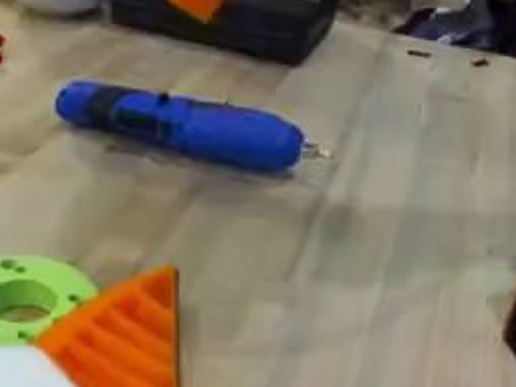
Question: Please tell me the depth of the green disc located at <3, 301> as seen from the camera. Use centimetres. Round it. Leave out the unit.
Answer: 42

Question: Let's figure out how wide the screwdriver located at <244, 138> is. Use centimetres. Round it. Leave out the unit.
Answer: 4

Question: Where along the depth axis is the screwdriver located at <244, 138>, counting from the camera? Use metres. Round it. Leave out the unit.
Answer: 0.57

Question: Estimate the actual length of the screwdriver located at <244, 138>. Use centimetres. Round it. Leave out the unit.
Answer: 23

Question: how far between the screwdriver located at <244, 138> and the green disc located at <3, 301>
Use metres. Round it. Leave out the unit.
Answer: 0.25

